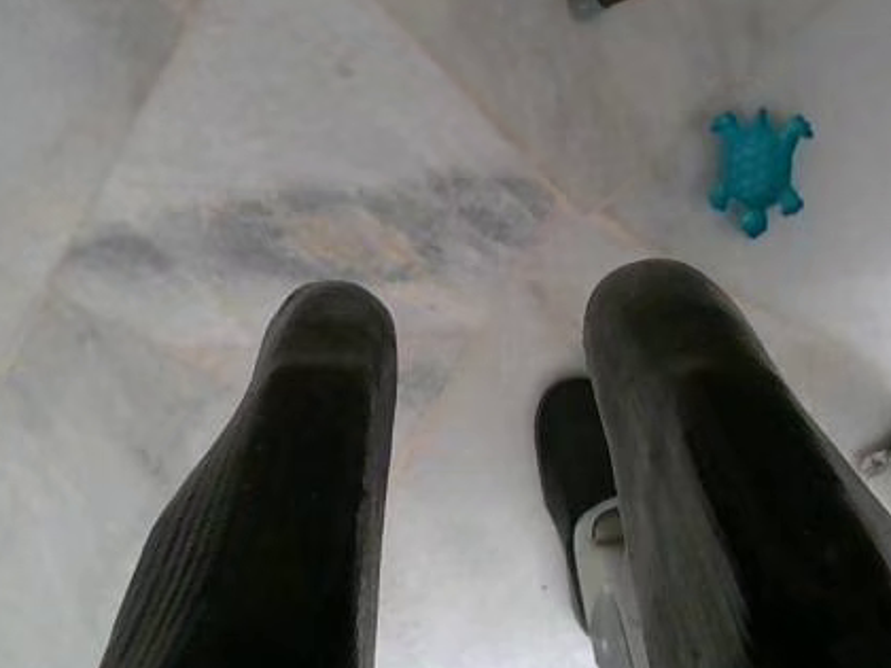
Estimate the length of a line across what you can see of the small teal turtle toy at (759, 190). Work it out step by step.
True span ≈ 8.6 cm
Edge pixels: (758, 234), (762, 111)
Apparent span = √((762 - 758)² + (234 - 111)²) = 123 px
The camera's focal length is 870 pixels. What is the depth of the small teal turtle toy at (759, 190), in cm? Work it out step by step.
Depth = focal length × true span / apparent span = 870 × 8.6 / 123 = 60.8 cm
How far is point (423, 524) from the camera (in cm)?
62.8
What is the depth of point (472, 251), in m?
0.628
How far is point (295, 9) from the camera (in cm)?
64.4
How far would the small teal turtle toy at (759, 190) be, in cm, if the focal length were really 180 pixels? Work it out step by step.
Depth = focal length × true span / apparent span = 180 × 8.6 / 123 = 12.6 cm
